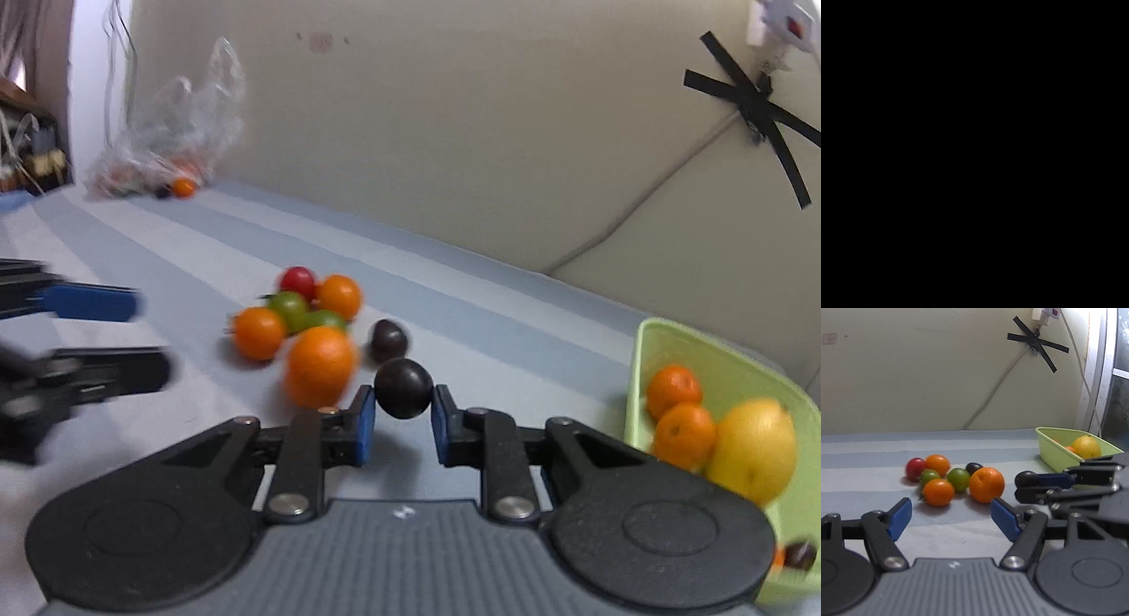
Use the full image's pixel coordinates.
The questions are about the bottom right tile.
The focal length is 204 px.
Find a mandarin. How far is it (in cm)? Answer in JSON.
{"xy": [986, 484], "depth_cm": 22.2}
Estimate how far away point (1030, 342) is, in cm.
45.6
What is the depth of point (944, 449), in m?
0.369
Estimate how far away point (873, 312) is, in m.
0.330
